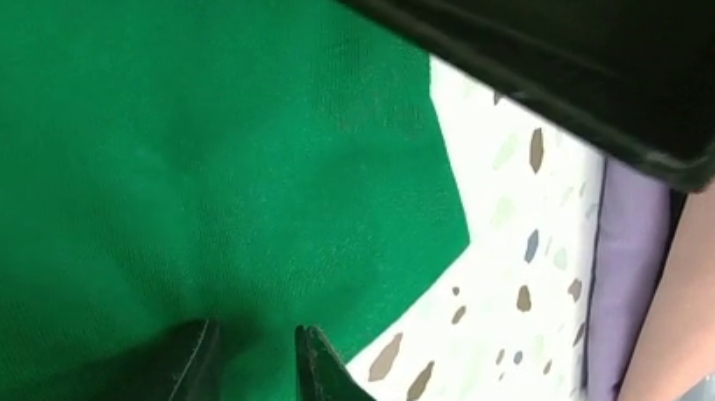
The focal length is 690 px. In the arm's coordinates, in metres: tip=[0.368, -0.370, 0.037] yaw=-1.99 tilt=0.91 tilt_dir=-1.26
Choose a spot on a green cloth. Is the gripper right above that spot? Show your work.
Green cloth: pixel (34, 130)
Going straight down, the gripper lands at: (244, 330)
Offset right in the picture ≈ -0.046 m
Offset up in the picture ≈ 0.050 m
Picture right, in the arm's axes = (cos(yaw), sin(yaw)) = (cos(-1.99), sin(-1.99)) = (-0.407, -0.913)
Picture up, in the arm's axes = (-sin(yaw), cos(yaw)) = (0.913, -0.407)
Move = offset right × picture right + offset up × picture up = -0.046 × (-0.407, -0.913) + 0.050 × (0.913, -0.407) = (0.064, 0.022) m
Goal = tip + move = (0.368, -0.370) + (0.064, 0.022) = (0.432, -0.348) m
Distance to move = √(0.064² + 0.022²) = 0.068 m
Lined up (within 0.02 m)? 0.068 ≥ 0.02, so no
